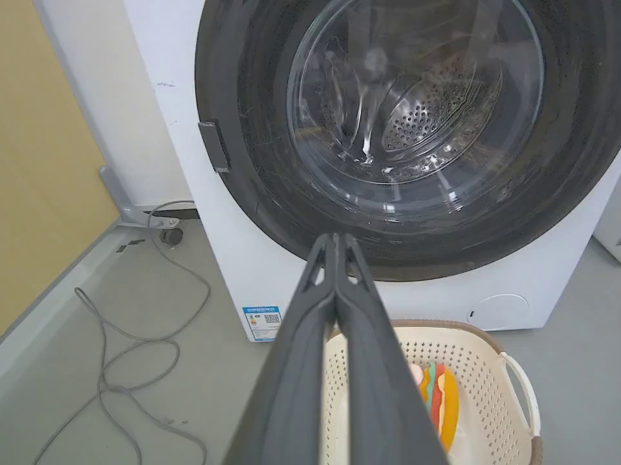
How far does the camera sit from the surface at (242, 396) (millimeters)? Roughly 630 millimeters
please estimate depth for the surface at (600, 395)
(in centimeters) Roughly 50.7 centimeters
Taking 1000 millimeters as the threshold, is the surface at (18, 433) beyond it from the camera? Nope
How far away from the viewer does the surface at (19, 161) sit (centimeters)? Roughly 77.5 centimeters
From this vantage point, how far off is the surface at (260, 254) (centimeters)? Roughly 52.5 centimeters
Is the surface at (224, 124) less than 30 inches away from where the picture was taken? Yep
